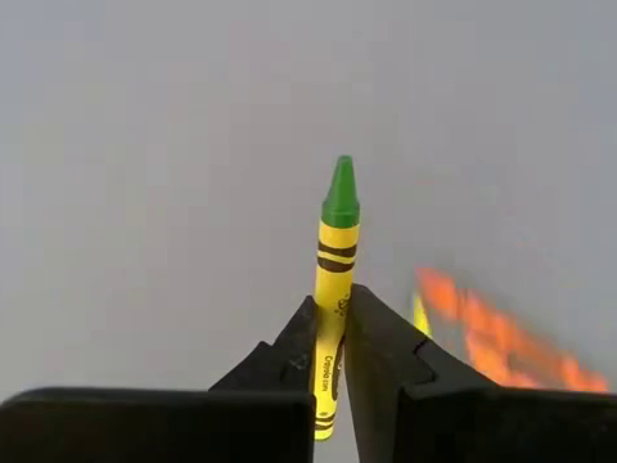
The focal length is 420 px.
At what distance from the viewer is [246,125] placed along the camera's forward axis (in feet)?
0.591

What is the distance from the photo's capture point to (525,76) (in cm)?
17.4

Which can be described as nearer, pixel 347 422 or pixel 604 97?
pixel 347 422

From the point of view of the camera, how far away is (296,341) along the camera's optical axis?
7.4cm

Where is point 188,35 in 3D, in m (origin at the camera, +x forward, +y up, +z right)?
(0.176, 0.085, -0.052)

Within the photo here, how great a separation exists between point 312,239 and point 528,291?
95 mm

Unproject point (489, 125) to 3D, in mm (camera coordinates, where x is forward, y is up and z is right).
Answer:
(177, 44, 74)

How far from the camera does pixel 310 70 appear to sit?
0.176m

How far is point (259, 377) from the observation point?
61 mm

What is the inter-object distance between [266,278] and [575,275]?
13.2 cm

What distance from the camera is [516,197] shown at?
0.593 ft

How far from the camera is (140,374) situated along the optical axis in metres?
0.197

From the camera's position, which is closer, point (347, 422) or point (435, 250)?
point (347, 422)

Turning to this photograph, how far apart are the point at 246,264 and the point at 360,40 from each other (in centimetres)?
10.7

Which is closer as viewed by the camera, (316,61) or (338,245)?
(338,245)

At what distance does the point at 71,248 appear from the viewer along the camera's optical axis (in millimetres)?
190

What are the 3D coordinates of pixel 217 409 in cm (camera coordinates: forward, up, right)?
(3.4, -1.5, -0.8)

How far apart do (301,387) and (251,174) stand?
135mm

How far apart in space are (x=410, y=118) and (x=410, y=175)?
0.077 feet

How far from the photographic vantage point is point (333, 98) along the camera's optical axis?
0.178 m

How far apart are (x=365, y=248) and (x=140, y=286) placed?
0.106 meters
